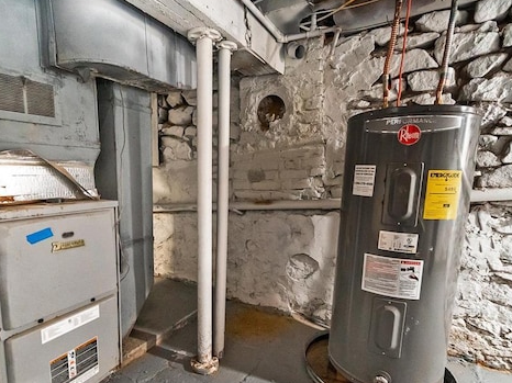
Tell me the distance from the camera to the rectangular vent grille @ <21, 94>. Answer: 1.72m
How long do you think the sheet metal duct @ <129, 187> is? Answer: 1.59m
